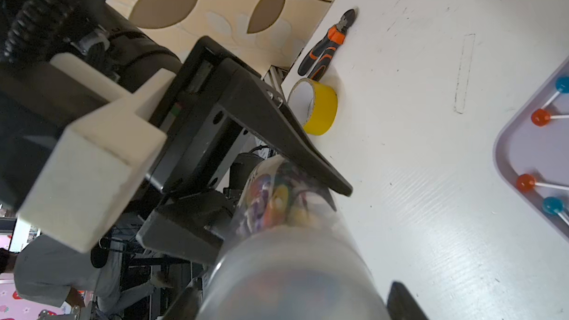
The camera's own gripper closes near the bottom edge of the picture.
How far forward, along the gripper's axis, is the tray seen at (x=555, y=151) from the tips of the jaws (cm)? 17.7cm.
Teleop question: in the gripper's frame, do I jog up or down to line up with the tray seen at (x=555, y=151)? Down.
